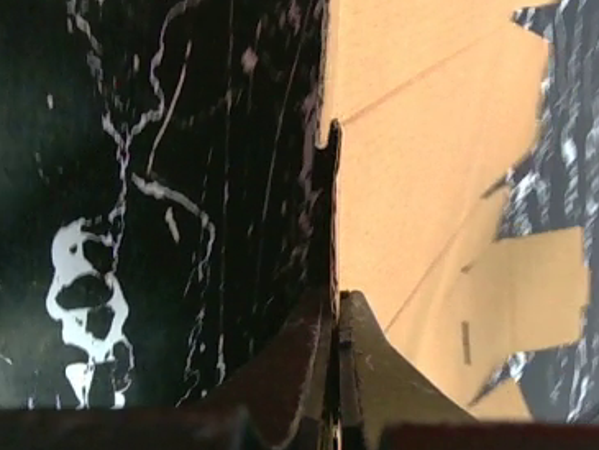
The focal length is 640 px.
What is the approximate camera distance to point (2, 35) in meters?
0.166

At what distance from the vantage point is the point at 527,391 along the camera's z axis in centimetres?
45.5

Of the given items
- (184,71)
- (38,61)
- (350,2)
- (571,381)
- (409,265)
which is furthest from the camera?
(571,381)

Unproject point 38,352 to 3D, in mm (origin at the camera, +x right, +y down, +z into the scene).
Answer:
(-72, 35, 183)

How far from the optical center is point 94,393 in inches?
7.76

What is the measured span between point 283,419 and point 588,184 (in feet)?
1.626

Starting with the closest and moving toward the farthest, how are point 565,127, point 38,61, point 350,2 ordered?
point 350,2
point 38,61
point 565,127

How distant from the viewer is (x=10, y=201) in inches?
6.79

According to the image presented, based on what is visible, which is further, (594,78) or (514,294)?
(594,78)

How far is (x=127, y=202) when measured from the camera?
0.649 ft

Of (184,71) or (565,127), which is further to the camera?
(565,127)

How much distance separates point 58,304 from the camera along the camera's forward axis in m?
0.186

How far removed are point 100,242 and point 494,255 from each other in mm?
262

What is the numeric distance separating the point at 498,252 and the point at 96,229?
0.877ft

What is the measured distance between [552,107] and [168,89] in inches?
12.55

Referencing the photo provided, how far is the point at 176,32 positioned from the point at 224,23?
2.0 centimetres

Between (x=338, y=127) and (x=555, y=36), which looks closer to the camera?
(x=338, y=127)

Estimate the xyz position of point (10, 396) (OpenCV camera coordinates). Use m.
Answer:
(-0.078, 0.046, 0.178)

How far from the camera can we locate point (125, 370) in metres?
0.204

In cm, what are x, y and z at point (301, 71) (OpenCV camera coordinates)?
(0.1, -5.9, 24.8)

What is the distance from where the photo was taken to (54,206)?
0.182 m

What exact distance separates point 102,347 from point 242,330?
0.187ft

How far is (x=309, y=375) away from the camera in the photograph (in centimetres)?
9.4
